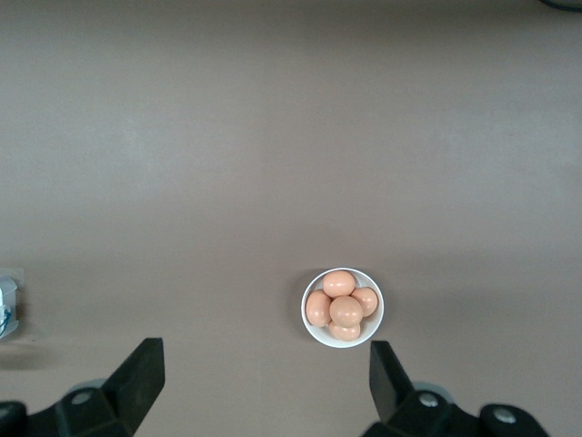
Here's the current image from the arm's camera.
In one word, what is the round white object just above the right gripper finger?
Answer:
Bowl
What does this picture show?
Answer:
A white bowl of brown eggs sits on a plain greyish surface, with two black gripper fingers at the bottom and part of a clear and blue item at the left edge.
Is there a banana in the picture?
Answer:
No, there isn't.
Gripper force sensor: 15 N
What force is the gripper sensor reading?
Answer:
The gripper force sensor reads 15 N.
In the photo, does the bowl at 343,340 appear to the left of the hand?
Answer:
No
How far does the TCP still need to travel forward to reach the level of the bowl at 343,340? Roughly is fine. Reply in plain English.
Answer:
The forward distance from the fingertips along the gripper's pointing direction to the bowl at 343,340 is 324 millimeters.
